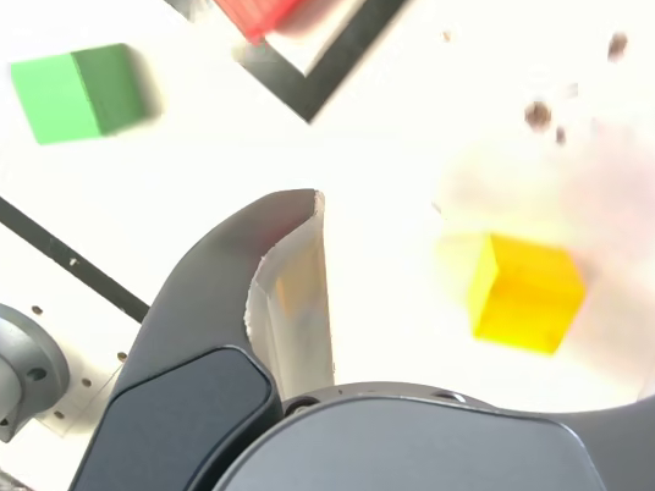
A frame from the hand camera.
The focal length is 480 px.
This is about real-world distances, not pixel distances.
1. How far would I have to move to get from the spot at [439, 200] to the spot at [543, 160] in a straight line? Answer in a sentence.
The vector from the spot at [439, 200] to the spot at [543, 160] has a length of 2.1 inches.
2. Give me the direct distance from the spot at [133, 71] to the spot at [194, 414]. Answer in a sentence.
The distance of the spot at [133, 71] from the spot at [194, 414] is about 9.1 inches.
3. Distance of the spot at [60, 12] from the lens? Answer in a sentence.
The spot at [60, 12] lies at roughly 9.4 inches from the camera.
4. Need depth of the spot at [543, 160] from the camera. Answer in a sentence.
Seen from the camera, the spot at [543, 160] lies at a depth of 9.0 inches.
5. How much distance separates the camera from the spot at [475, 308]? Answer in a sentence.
The camera sees the spot at [475, 308] at a depth of 9.5 inches.
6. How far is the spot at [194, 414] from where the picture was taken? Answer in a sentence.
The spot at [194, 414] is at a depth of 2.5 inches.
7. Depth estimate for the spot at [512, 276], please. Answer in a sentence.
The camera is separated from the spot at [512, 276] by 8.6 inches.
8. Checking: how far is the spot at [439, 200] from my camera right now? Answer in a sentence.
Looking through the camera, the spot at [439, 200] is about 9.8 inches away.
